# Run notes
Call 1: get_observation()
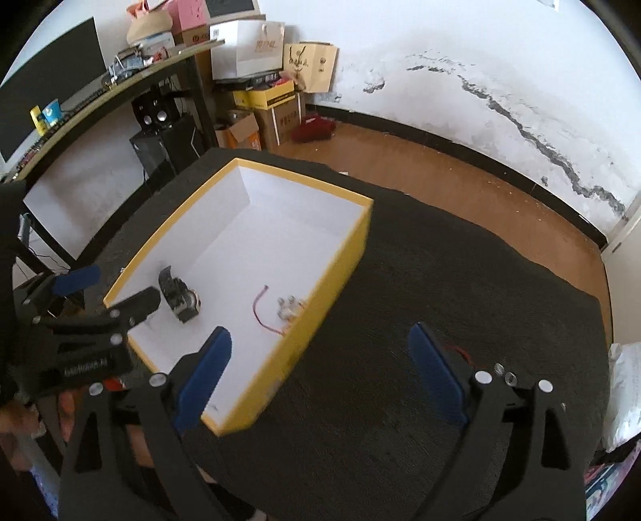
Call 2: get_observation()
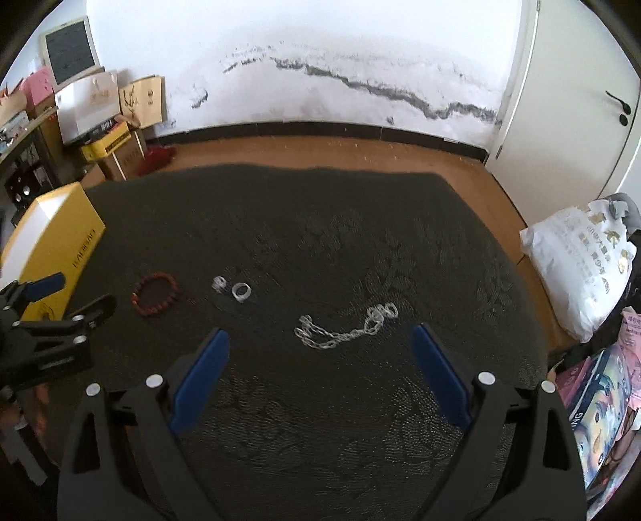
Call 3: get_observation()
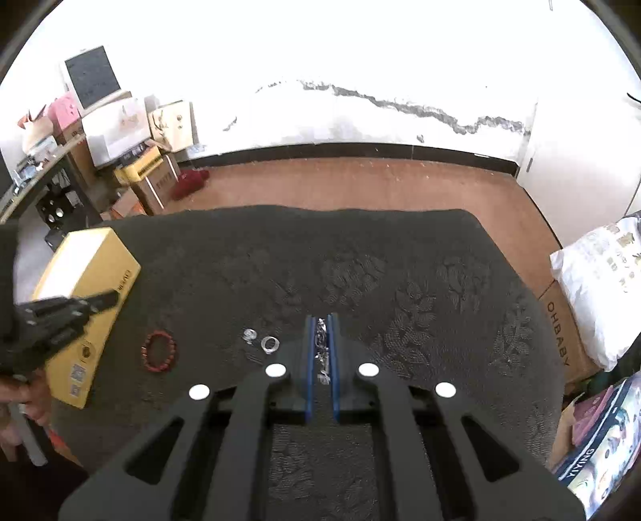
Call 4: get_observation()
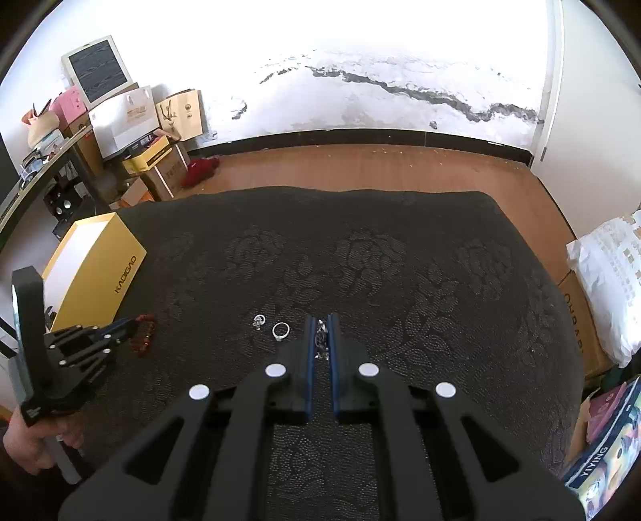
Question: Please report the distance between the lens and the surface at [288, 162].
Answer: 138.0 centimetres

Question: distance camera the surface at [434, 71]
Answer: 94.4 centimetres

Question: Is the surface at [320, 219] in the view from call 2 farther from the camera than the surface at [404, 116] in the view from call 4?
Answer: no

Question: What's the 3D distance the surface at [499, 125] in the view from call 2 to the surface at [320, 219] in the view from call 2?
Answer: 172.1 centimetres

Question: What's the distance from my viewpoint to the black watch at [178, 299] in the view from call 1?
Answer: 28.7 centimetres

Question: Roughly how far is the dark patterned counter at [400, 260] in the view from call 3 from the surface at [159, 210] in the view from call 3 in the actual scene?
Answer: 155.2 centimetres

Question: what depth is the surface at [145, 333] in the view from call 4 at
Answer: 27.6 centimetres

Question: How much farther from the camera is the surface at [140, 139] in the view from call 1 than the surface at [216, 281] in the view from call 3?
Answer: 47.3 centimetres

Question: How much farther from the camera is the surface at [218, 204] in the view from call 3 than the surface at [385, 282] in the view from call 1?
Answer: 93.7 centimetres

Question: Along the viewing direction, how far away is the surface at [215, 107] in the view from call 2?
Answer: 123.3 centimetres

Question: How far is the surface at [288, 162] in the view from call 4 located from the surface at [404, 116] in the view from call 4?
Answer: 76.0 centimetres

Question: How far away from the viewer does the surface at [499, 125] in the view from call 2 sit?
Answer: 115.7 centimetres

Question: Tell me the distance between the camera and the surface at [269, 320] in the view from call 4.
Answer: 27.3 centimetres

